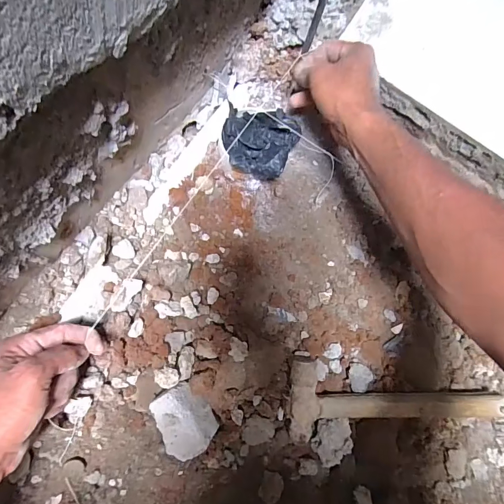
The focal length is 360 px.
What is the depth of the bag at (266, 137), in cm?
46.5
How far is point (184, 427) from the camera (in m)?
0.374
